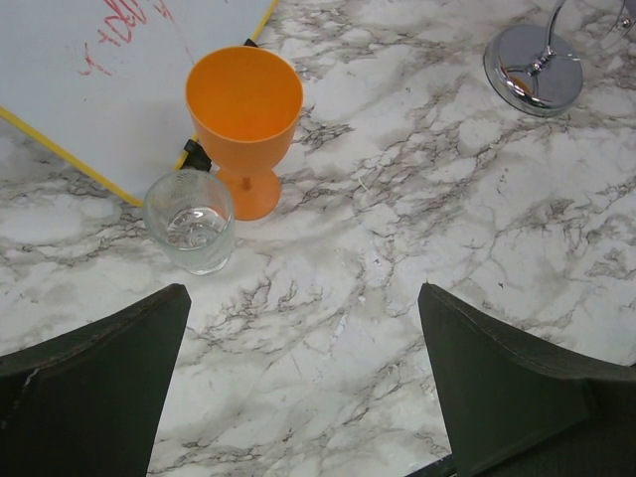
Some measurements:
<question>How far must the end effector move forward until its tips are level with the marble, in meters?</question>
<answer>0.284 m.</answer>
<question>Determine whether the gripper is lined up with the orange goblet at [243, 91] to a tolerance of 0.03 m. Yes or no?</question>
<answer>No.</answer>
<question>fingertips to the orange goblet, forward component along the gripper's pointing direction only, in meters?</question>
<answer>0.223 m.</answer>
<question>what's the side-to-side gap from the fingers to the marble
[meters]</question>
<answer>Right 0.127 m.</answer>
